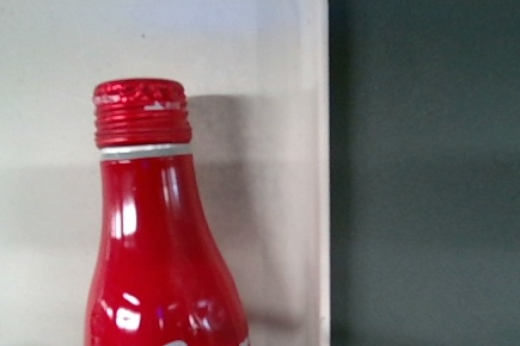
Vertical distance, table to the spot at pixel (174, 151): 4 cm
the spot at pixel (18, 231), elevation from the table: 0 cm
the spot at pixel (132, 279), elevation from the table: 5 cm
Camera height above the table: 17 cm
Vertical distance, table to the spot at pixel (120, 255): 5 cm
